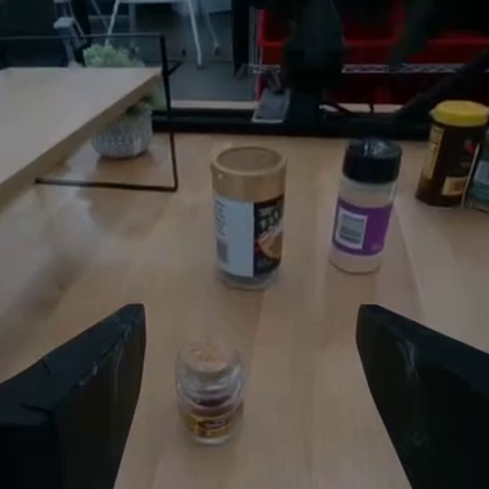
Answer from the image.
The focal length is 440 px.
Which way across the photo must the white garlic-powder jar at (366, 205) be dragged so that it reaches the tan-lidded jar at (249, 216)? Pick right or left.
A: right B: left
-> B
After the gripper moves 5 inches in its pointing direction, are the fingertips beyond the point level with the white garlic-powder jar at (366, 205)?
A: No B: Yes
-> A
